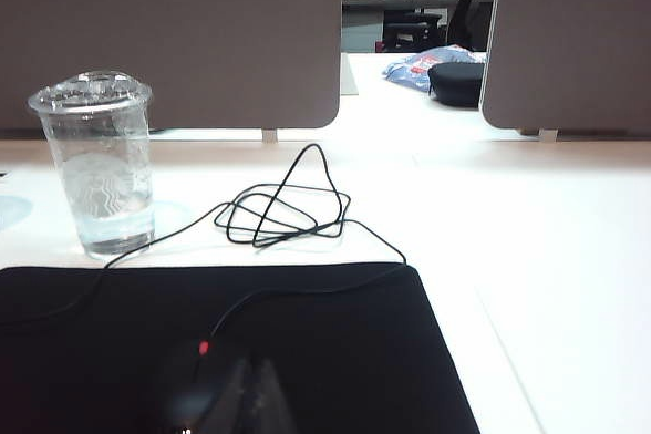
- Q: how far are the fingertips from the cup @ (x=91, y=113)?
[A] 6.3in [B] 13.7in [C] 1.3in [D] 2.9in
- [B]
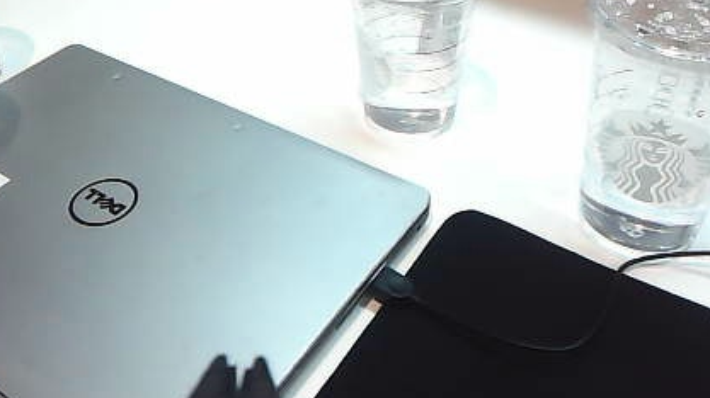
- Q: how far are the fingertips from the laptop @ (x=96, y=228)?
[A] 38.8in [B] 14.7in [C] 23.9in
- [B]
